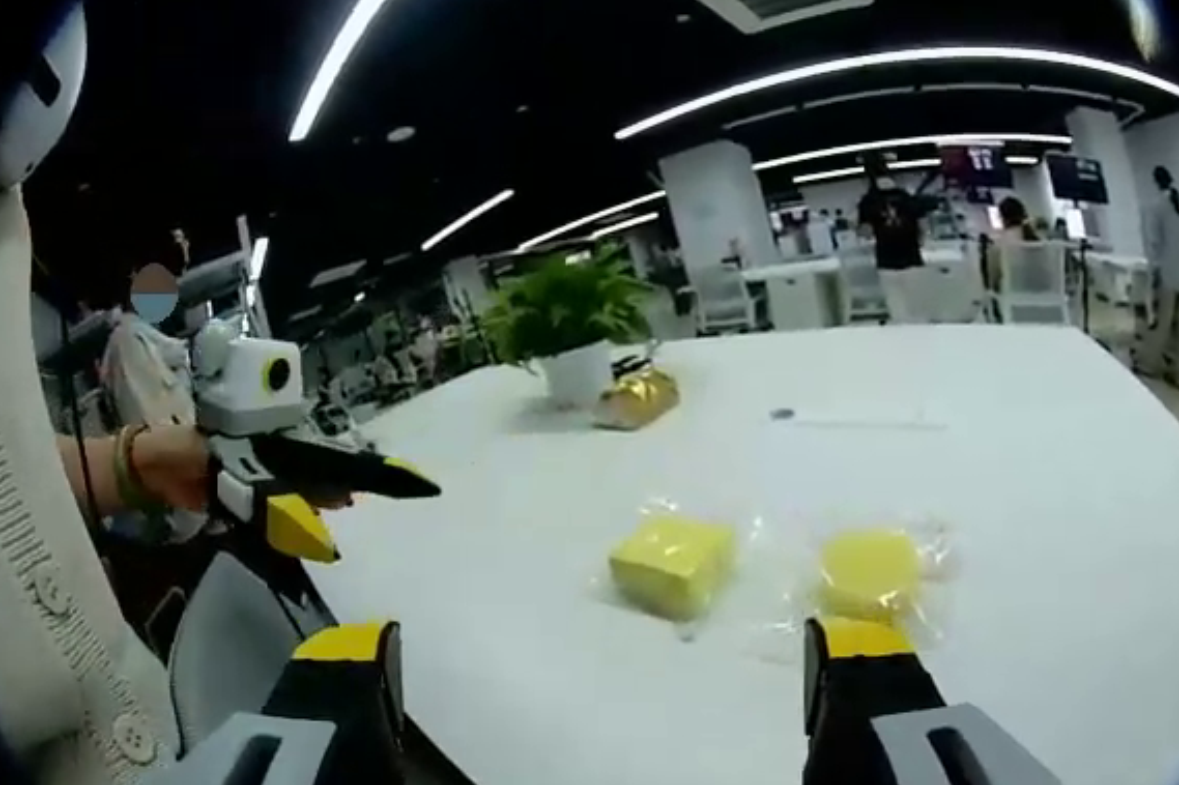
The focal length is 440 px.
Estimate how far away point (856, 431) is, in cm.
50.6
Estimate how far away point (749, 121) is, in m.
4.084
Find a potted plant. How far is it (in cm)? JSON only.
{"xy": [560, 317], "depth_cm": 80.0}
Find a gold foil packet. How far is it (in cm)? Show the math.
Location: (643, 394)
Edges: (599, 423), (670, 376)
Span in pixels = sqrt((670 - 599)^2 + (423 - 376)^2) = 85 px
Actual span: about 15.3 cm
Depth = focal length * actual span / span in pixels = 440 * 15.3 / 85 = 79.2 cm
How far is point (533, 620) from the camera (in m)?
0.364
